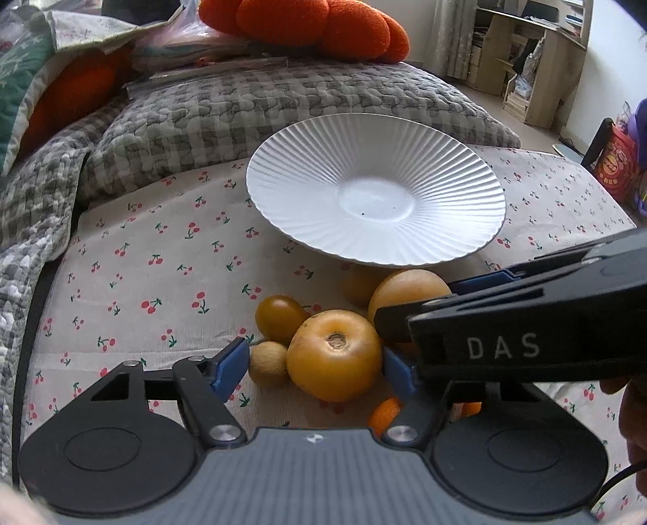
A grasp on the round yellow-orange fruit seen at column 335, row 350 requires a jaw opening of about 4.7 cm.
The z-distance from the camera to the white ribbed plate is 26.1 cm.
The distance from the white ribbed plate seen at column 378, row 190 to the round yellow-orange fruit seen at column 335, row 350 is 17.2 cm.
